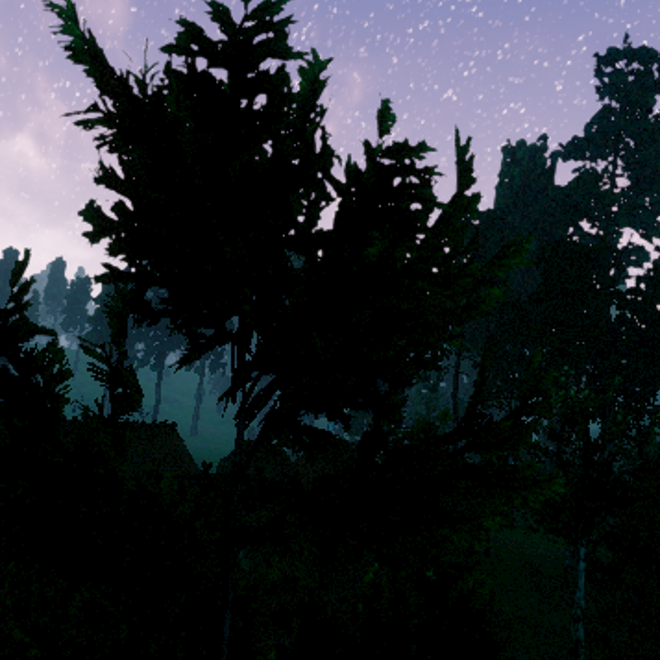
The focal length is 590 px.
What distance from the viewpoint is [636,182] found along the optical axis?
3163 inches

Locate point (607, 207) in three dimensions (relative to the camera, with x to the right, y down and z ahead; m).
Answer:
(32.57, -14.42, 73.30)

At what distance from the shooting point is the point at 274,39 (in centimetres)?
209

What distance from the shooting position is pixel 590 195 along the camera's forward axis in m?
77.1

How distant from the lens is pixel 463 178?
297 cm

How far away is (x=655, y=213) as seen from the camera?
3102 inches

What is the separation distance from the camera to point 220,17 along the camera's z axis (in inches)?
83.6

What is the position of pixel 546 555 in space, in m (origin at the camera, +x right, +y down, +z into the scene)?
(17.17, 18.13, 48.21)

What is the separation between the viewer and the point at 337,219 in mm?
2055

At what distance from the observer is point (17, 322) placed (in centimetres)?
198

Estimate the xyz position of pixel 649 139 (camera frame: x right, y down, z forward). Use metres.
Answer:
(41.30, -24.76, 81.26)

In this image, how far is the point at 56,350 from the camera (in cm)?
199

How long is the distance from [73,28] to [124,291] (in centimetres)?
91
